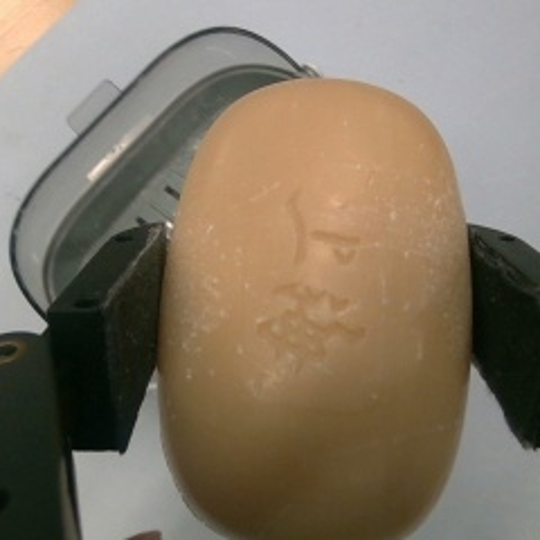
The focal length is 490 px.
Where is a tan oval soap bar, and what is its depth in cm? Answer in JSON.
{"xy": [316, 311], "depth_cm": 7.3}
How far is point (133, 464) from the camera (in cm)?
19.4
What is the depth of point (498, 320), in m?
0.085
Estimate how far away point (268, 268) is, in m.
0.076
